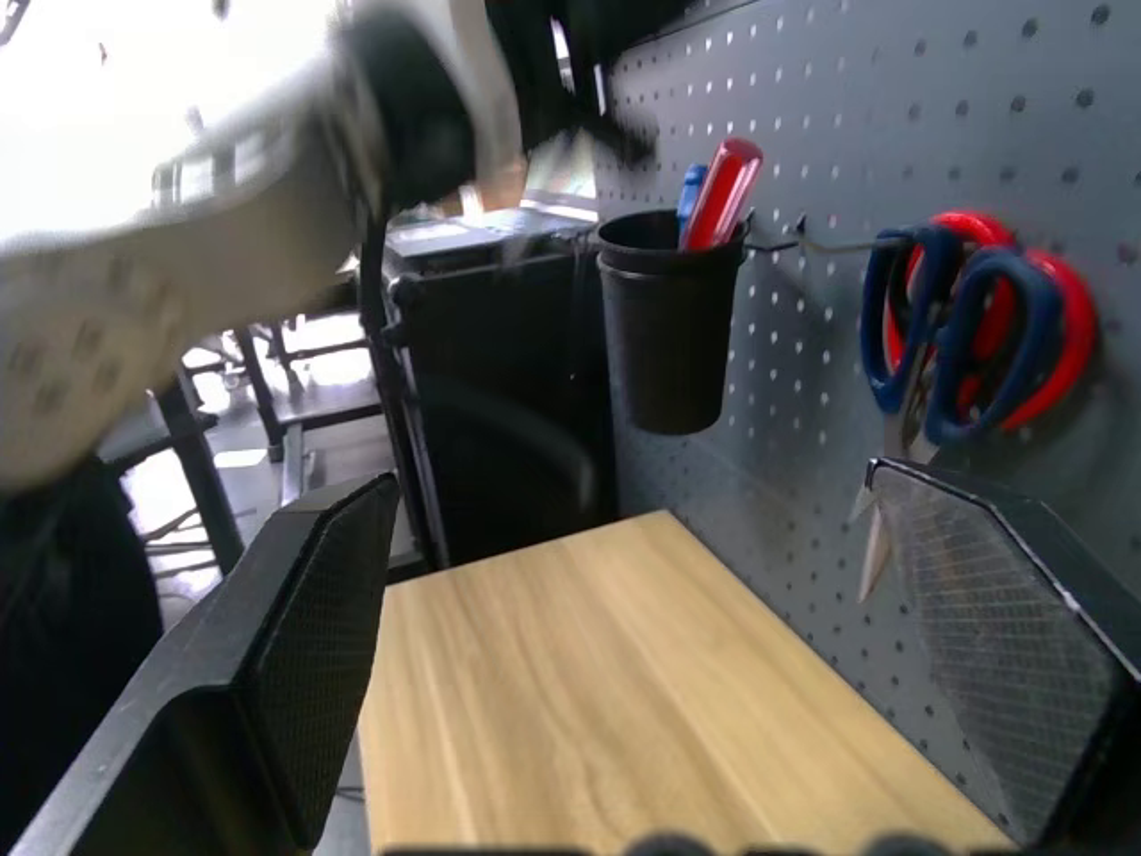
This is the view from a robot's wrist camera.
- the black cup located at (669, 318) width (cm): 7.0
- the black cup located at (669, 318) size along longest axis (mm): 127
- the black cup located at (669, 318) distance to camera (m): 0.375
